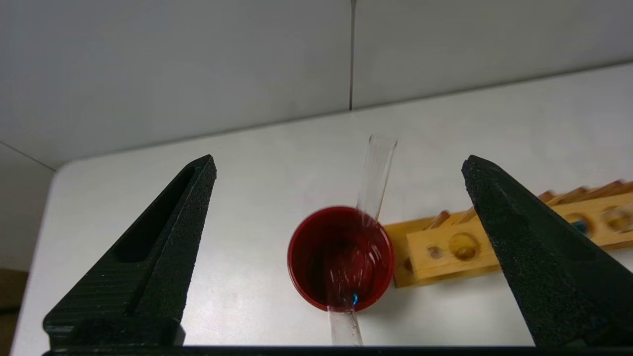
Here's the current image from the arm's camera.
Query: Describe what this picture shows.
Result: Two black gripper fingers are spread above a white table holding a red cup, with a clear tube-like piece over it and a wooden rack beside it.
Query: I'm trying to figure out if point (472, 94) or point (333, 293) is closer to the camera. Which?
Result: point (333, 293)
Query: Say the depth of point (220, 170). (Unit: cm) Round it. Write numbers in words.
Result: thirty-nine centimetres
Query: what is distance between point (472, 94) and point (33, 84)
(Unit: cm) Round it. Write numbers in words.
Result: forty-eight centimetres
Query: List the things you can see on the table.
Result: red cup, clear plastic tube or strip, wooden rack
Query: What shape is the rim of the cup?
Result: The rim of the cup is round.
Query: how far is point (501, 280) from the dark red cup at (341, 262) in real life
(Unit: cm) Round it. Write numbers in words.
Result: sixteen centimetres
